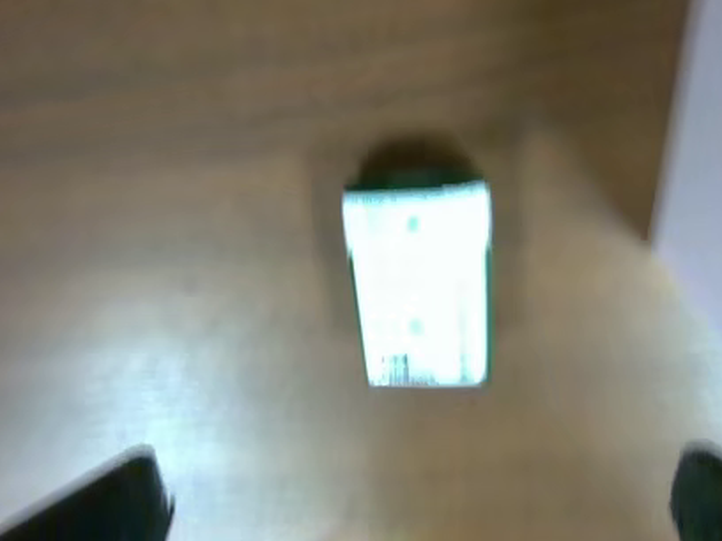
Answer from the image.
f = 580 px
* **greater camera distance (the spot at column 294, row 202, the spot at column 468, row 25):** spot at column 294, row 202
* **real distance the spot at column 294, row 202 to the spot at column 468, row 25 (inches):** 4.2
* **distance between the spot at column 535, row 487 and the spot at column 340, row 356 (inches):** 5.2
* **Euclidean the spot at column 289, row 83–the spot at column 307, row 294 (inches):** 3.8
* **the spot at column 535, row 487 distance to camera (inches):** 12.2
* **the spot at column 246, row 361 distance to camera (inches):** 12.1
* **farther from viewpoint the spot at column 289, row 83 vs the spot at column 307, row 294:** spot at column 307, row 294
